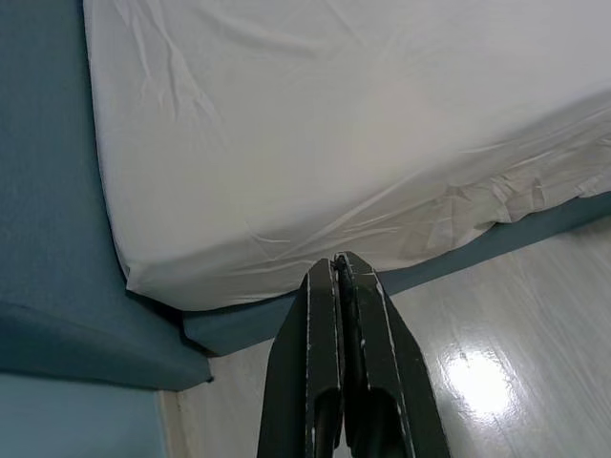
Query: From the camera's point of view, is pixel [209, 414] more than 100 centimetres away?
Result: No
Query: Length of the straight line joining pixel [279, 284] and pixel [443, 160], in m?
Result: 0.279
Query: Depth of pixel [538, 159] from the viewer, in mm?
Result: 492
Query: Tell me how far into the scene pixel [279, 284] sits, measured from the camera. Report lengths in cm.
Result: 55.8
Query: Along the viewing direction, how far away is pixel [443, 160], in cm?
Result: 45.6
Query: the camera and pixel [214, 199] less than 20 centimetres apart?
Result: No
